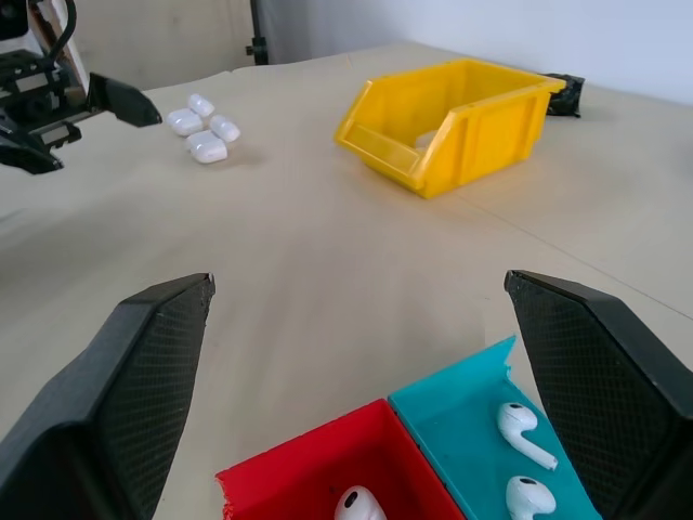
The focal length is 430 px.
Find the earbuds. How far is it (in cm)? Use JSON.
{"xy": [526, 423], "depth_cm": 20.1}
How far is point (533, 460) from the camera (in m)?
0.192
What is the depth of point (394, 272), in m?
0.310
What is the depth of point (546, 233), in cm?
34.4
